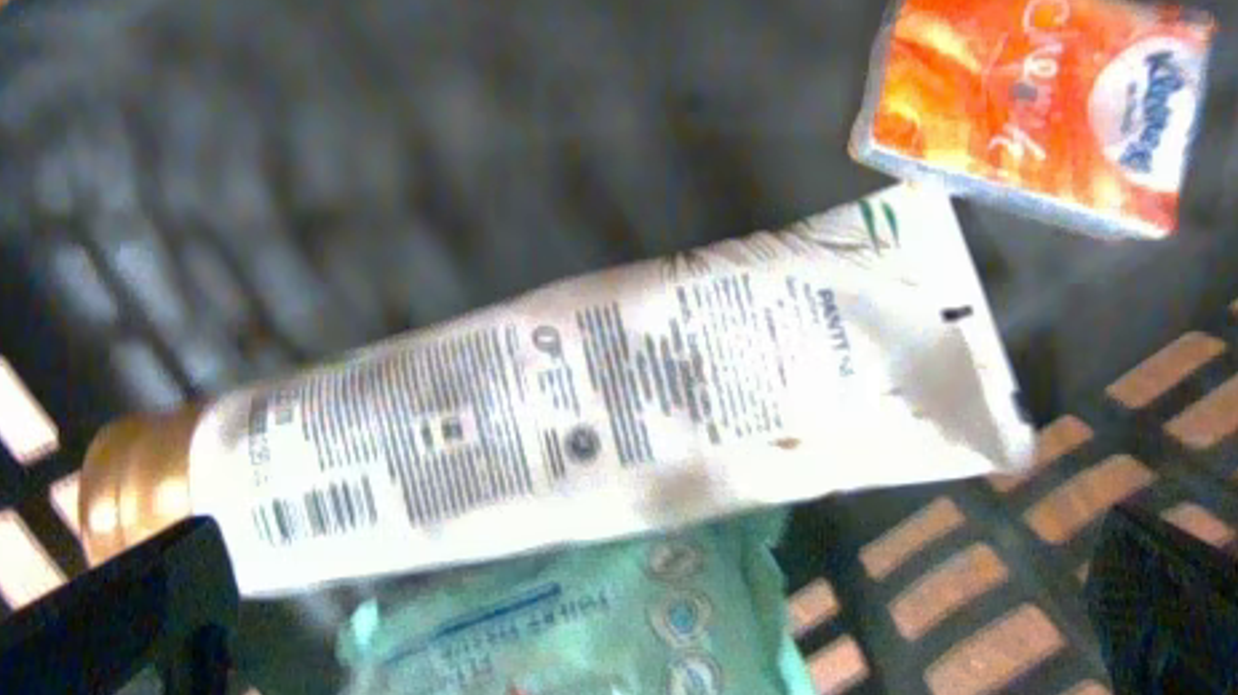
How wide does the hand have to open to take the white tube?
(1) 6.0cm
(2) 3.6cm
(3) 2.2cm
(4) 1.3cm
(1)
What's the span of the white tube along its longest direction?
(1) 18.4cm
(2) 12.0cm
(1)
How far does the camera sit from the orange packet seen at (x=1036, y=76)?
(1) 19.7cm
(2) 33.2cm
(1)
